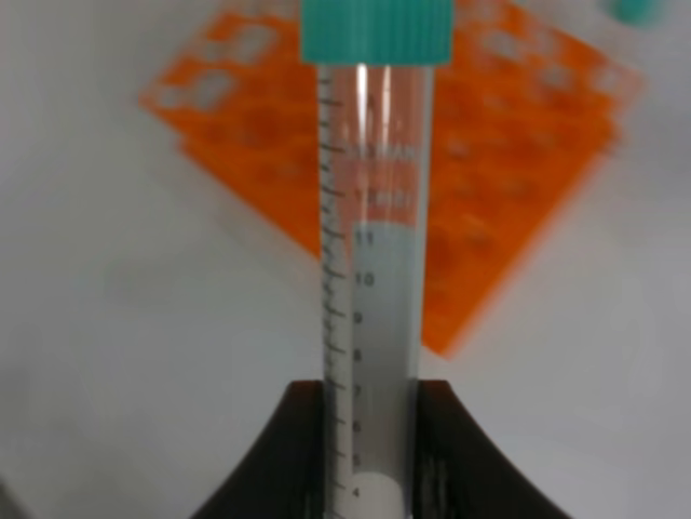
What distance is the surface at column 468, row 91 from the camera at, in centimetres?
33.4 centimetres.
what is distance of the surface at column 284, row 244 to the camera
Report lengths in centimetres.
37.2 centimetres.
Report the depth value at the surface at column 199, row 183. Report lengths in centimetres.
39.3 centimetres.
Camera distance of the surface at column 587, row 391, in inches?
13.1 inches.
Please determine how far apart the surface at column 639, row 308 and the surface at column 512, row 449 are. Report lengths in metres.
0.098 metres.
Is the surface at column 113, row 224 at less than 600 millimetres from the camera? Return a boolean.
True
